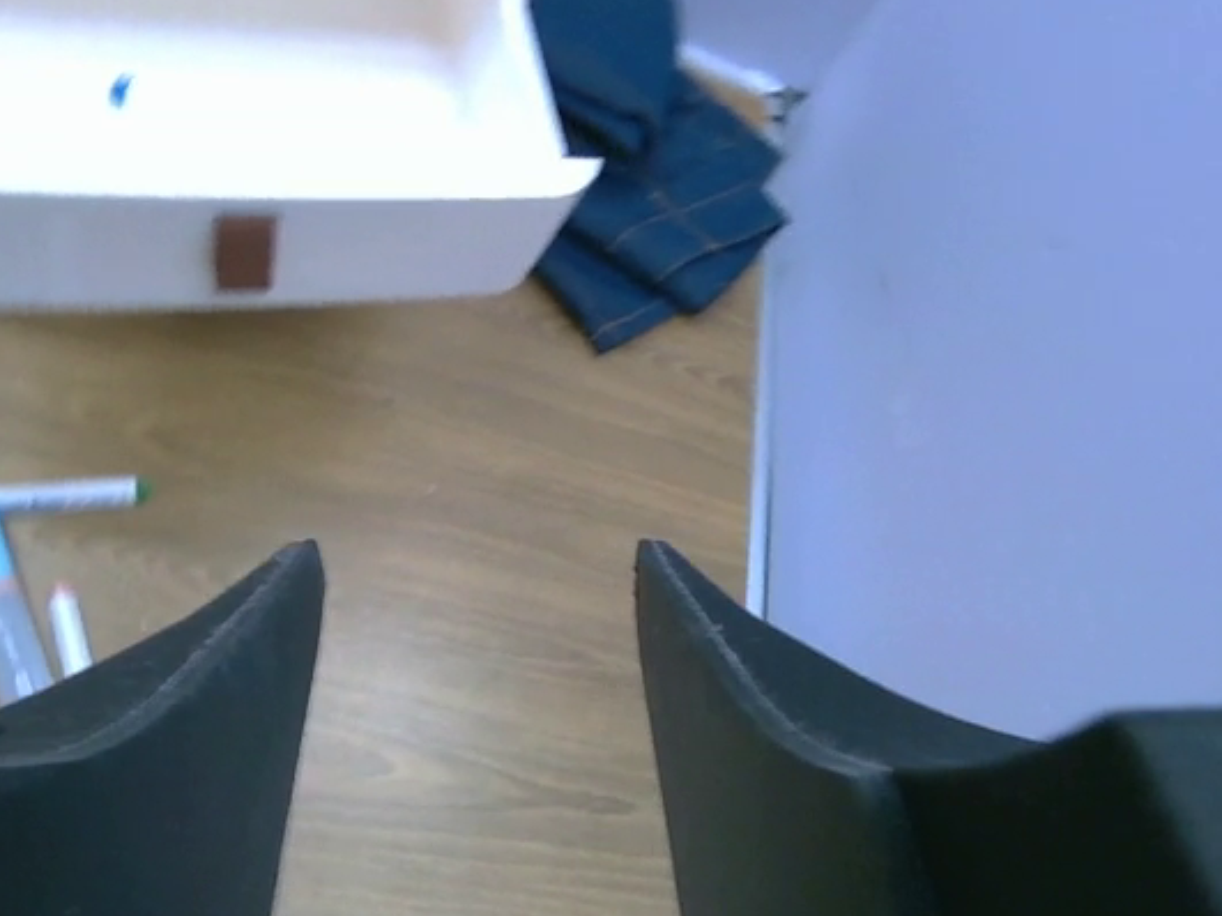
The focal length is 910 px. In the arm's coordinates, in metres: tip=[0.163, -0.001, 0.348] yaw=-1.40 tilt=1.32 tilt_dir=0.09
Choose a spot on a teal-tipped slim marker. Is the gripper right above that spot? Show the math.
Teal-tipped slim marker: pixel (109, 493)
Spot straight below the gripper: (282, 761)
Error right in the picture: about -0.099 m
Error up in the picture: about 0.125 m
Picture right, in the arm's axes = (cos(yaw), sin(yaw)) = (cos(-1.40), sin(-1.40)) = (0.170, -0.985)
Picture up, in the arm's axes = (-sin(yaw), cos(yaw)) = (0.985, 0.170)
Move = error right * picture right + error up * picture up = -0.099 * (0.170, -0.985) + 0.125 * (0.985, 0.170) = (0.106, 0.119) m
Target = tip + move = (0.163, -0.001) + (0.106, 0.119) = (0.269, 0.118) m
Length of the move = sqrt(0.106^2 + 0.119^2) = 0.159 m
Lined up (within 0.02 m)? 0.159 >= 0.02, so no
